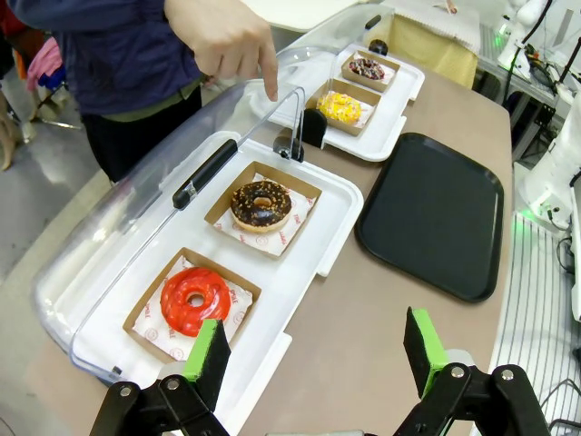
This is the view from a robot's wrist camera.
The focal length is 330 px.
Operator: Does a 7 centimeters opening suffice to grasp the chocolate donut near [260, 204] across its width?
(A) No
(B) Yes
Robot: (A) No
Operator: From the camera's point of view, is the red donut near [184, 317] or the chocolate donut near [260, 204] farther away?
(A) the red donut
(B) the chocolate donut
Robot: (B) the chocolate donut
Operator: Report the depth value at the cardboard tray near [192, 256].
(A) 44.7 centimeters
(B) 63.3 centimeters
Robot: (A) 44.7 centimeters
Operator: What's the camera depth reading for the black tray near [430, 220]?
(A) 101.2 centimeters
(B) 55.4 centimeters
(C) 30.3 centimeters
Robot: (B) 55.4 centimeters
